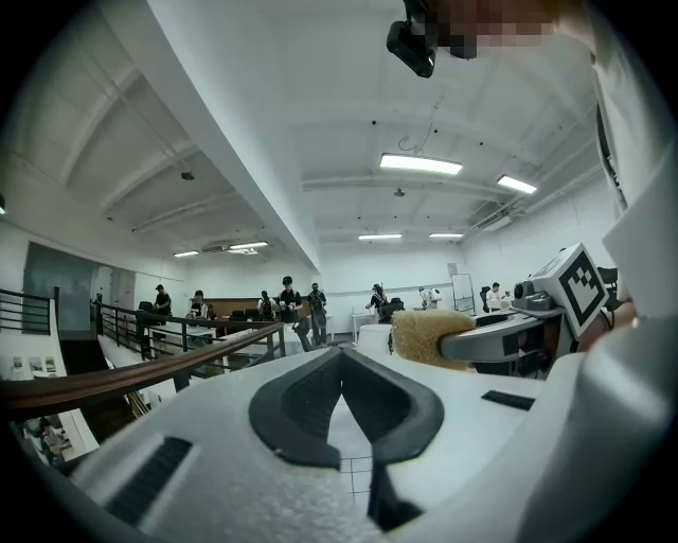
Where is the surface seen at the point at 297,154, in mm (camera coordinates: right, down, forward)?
(-696, -1943, 2310)

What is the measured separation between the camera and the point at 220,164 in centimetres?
84.3

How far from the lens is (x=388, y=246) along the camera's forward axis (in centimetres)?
563.6

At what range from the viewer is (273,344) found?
1.707m

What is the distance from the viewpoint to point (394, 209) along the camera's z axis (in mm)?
4047

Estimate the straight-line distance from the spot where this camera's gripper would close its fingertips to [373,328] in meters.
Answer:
0.470

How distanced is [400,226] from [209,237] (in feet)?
20.050

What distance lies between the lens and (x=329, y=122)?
1.810 meters

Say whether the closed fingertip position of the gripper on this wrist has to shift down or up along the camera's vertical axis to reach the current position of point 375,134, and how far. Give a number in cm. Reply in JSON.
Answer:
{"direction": "up", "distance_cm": 217.1}

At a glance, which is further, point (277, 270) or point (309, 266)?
point (277, 270)

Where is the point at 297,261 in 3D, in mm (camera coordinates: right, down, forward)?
(-1462, -289, 5537)

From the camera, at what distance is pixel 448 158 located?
238.3 cm

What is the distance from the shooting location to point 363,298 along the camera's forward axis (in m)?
5.312

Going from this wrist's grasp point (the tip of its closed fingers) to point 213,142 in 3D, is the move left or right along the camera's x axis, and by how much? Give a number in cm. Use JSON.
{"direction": "left", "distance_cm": 76.2}

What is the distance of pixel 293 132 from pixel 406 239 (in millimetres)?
4786

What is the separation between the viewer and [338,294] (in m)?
5.331

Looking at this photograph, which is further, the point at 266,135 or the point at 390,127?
the point at 390,127

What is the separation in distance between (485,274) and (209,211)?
880.6 cm

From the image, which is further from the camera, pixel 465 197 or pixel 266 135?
pixel 465 197

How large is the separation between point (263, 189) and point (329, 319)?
15.064 ft

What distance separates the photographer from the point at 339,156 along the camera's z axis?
2.446m

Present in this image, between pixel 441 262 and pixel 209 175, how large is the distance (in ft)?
24.136

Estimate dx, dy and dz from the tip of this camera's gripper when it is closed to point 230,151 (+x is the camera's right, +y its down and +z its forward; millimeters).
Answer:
(-693, -805, 651)

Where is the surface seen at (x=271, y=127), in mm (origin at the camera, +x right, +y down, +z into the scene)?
(-714, -1519, 1304)

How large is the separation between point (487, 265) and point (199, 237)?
9.910 meters

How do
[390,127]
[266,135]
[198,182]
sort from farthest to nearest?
[198,182]
[390,127]
[266,135]

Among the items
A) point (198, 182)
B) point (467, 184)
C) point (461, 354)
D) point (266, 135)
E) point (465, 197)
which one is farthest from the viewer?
point (465, 197)
